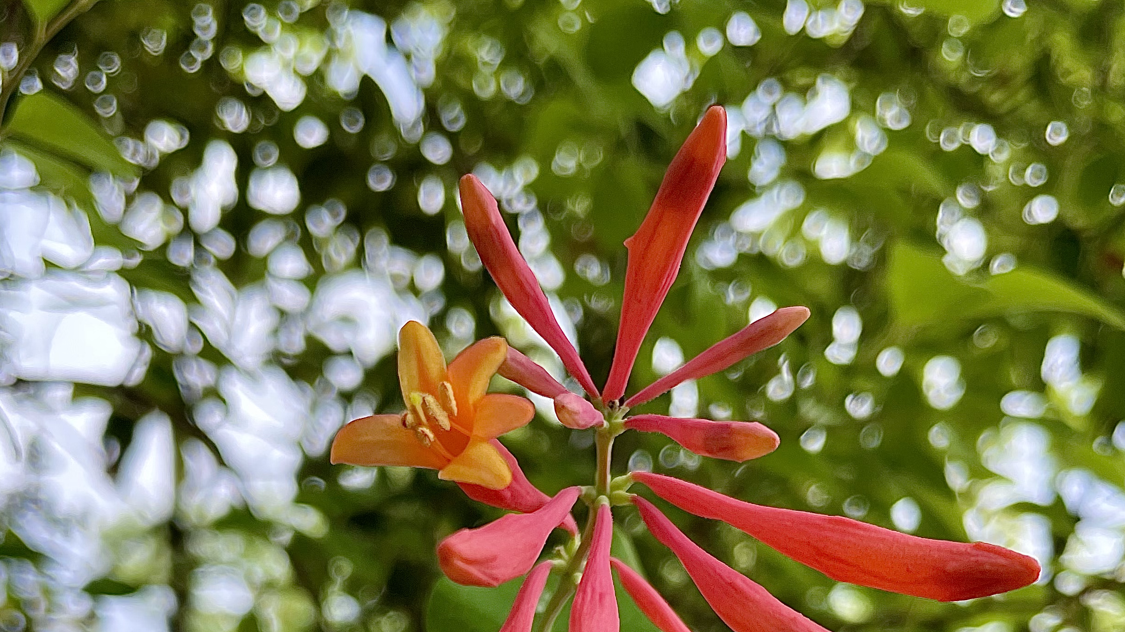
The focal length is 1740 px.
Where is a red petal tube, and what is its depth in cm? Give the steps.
Location: (861, 548)
Endpoints: (631, 475), (1032, 581)
Size in the image = sqrt((1032 - 631)^2 + (581 - 475)^2) = 415 px
Physical size ≈ 4.7 cm
Distance = focal length * physical size / size in the image = 1740 * 4.7 / 415 = 19.7 cm
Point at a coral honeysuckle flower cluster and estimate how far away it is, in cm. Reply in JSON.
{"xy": [584, 576], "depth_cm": 19.4}
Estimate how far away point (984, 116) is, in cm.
31.5
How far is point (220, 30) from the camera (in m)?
0.324
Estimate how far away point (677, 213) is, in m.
0.204
